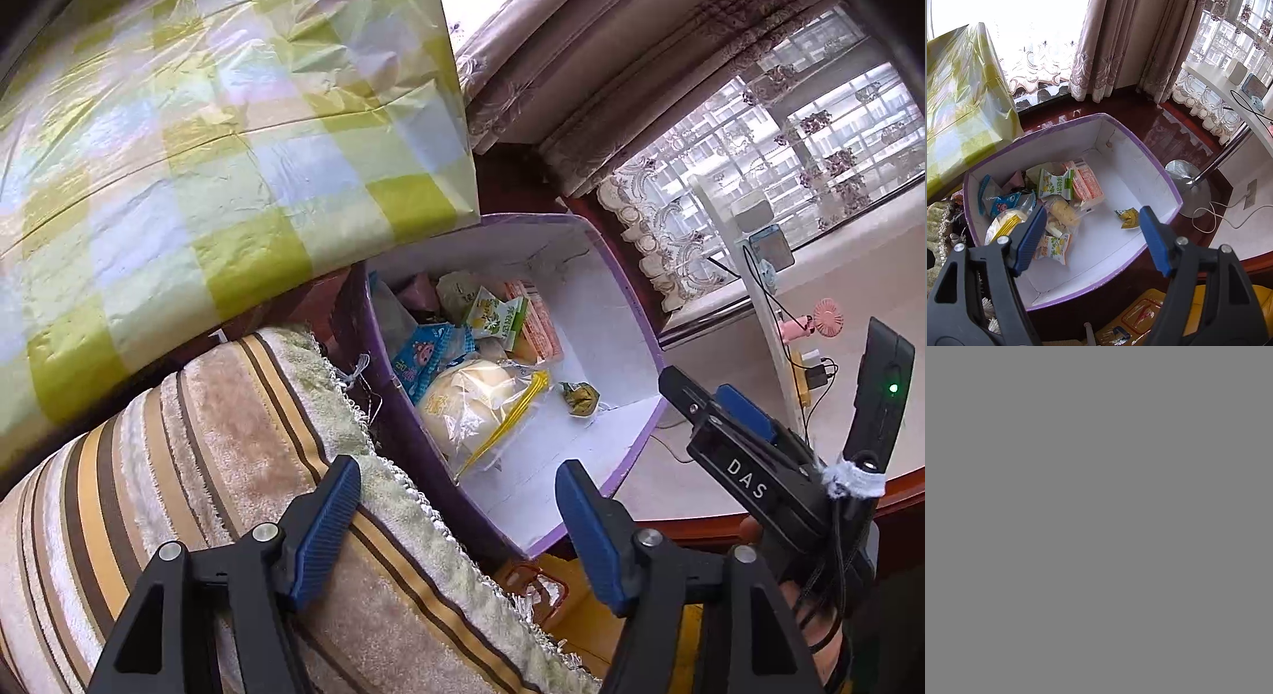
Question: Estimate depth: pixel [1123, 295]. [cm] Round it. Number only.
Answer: 63

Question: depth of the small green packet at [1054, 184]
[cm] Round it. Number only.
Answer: 29

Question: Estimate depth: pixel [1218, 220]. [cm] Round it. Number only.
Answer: 84

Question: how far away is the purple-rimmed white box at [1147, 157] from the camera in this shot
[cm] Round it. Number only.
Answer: 30

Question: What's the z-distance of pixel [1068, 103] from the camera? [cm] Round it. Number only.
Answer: 120

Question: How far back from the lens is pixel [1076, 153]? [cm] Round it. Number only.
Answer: 39

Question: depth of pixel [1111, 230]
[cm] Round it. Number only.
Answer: 32

